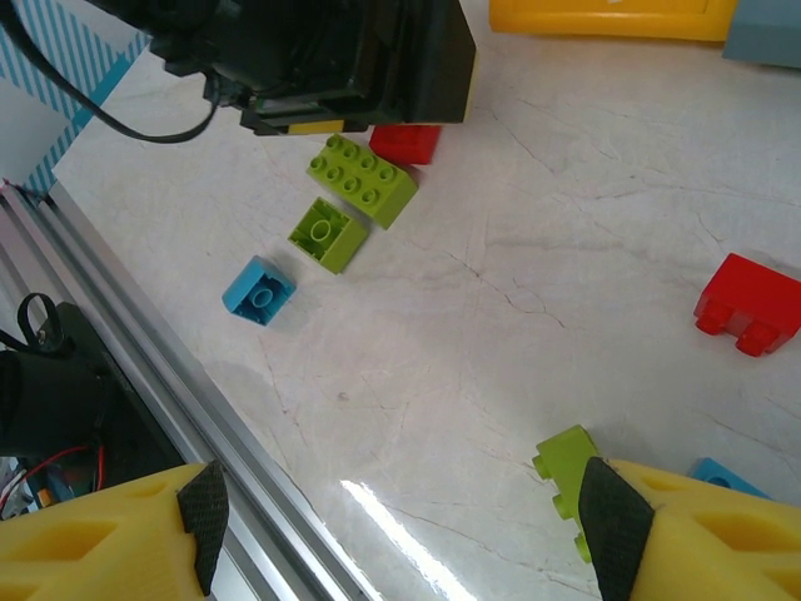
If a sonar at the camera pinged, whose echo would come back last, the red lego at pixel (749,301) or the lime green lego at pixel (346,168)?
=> The lime green lego.
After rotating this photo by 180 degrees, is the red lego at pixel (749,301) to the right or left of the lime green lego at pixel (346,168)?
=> Left.
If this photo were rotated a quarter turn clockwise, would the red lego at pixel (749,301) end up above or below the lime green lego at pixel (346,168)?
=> Below.
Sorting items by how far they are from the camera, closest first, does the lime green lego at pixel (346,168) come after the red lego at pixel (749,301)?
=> Yes.
